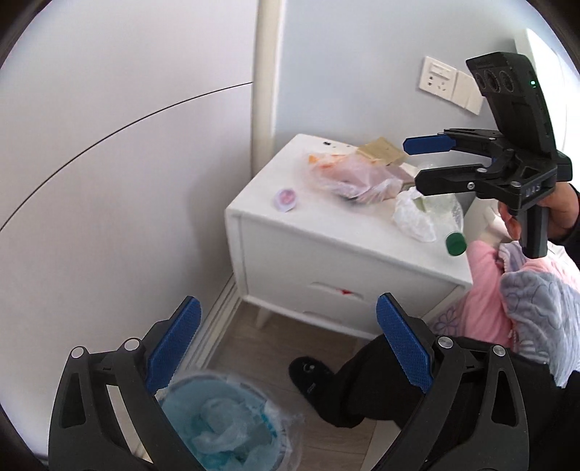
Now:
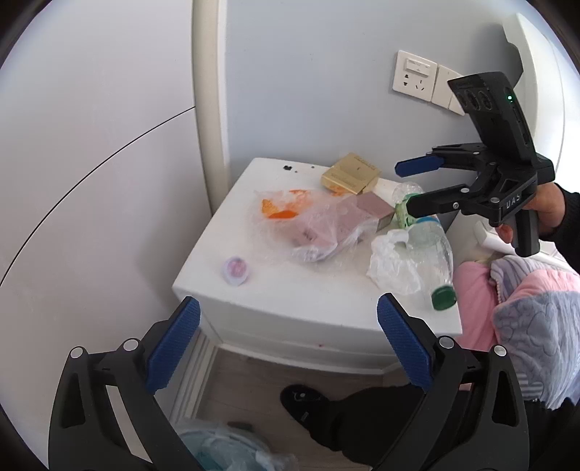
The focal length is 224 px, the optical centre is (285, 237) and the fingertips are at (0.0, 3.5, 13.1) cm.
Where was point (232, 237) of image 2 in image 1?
[281, 180]
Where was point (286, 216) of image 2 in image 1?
[329, 166]
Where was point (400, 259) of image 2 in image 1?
[420, 213]
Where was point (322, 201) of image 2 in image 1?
[358, 161]
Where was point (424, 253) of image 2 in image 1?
[440, 217]
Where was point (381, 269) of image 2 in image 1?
[404, 216]
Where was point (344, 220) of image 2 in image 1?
[376, 176]
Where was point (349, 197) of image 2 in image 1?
[379, 164]
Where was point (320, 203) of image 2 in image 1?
[357, 162]
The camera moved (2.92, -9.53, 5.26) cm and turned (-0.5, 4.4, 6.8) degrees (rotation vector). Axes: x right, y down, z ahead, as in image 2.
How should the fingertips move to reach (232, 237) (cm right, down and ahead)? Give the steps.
Same point in image 1: (281, 180)
Lens distortion: small
Without the rotation = (281, 180) rotated by (0.5, -4.4, -6.8) degrees = (257, 180)
Parallax in y = 180 - 237 = -57 px
Pixels from centre = 180 - 237 = -57 px
Depth = (focal length · move down - pixels from centre · move ahead) / parallax = (224 · (-9.53) - (-57) · 5.26) / (-57) = (-2134.72 - (-299.82)) / (-57) = -1834.9 / (-57) = 32.2 cm
Right of the camera ≈ -7.8 cm
Down from the camera ≈ 0.0 cm
From the fingertips = (right, down, depth) - fingertips = (-7.8, 0.0, 32.2) - (0.0, 3.5, 13.1) = (-7.8, -3.5, 19.1) cm
Is that point where the fingertips would close? no
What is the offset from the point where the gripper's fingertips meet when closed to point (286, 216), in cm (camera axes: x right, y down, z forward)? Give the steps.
Same point in image 1: (329, 166)
Lens distortion: too large to triangulate
Estimated depth ≈ 29.7 cm
Right of the camera = (x - centre x) · depth / focal length = (286 - 285) · 29.7 / 224 = 0.1 cm
Down from the camera = (y - centre y) · depth / focal length = (216 - 237) · 29.7 / 224 = -2.8 cm
From the fingertips = (right, down, depth) - fingertips = (0.1, -2.8, 29.7) - (0.0, 3.5, 13.1) = (0.1, -6.3, 16.6) cm
Is that point where the fingertips would close? no
